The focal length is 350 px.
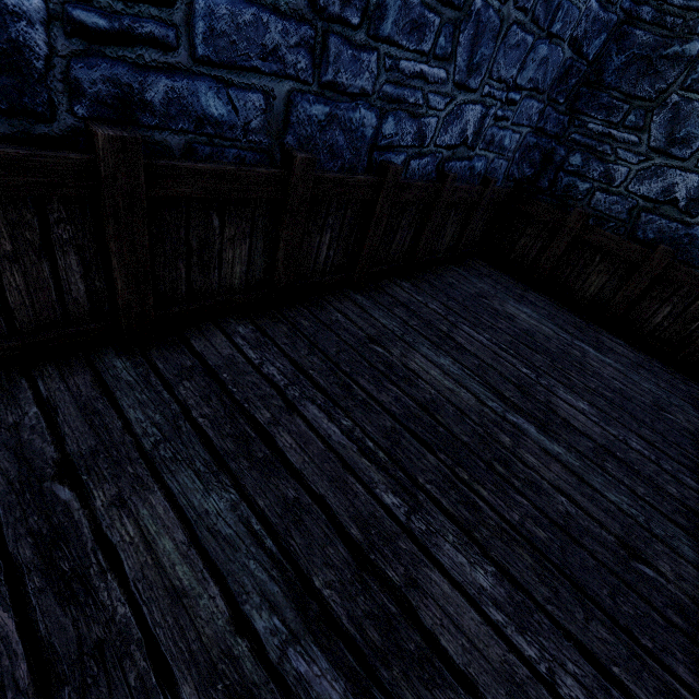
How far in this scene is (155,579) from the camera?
126cm

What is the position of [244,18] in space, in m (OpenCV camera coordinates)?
(-0.48, -1.51, 1.59)

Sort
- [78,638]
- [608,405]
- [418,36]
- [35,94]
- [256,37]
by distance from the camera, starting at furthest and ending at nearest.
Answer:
1. [608,405]
2. [418,36]
3. [256,37]
4. [35,94]
5. [78,638]

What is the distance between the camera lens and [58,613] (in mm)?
1121

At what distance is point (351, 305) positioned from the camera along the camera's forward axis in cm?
314

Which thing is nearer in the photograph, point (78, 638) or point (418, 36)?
point (78, 638)

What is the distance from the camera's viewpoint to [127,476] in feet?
4.91

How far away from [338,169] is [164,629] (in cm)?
265

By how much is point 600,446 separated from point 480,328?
1.42 m

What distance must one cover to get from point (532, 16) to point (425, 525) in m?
4.08

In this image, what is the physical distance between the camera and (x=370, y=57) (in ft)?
7.05

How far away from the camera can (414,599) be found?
1445 mm

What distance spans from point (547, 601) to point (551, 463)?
0.91 m

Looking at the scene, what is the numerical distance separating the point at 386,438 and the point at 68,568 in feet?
4.86

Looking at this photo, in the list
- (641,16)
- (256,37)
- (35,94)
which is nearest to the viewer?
(35,94)

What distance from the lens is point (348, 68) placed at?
2092 mm

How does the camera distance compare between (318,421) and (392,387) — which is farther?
(392,387)

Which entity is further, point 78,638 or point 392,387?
point 392,387

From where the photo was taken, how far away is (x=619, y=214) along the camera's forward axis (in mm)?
4430

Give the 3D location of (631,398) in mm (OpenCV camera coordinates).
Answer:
(2652, 457, 3283)

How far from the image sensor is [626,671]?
4.80ft

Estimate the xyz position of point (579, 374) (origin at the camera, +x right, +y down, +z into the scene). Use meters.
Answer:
(2.21, 0.24, 3.36)

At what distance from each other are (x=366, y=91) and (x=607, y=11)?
138 inches
